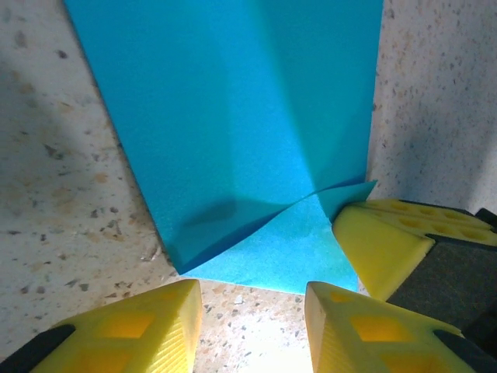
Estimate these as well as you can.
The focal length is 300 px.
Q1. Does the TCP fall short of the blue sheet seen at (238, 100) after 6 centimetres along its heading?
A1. no

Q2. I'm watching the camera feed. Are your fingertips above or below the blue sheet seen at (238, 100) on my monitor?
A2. below

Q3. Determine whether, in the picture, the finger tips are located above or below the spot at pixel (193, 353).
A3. above

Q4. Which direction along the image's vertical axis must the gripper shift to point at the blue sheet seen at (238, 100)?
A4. up

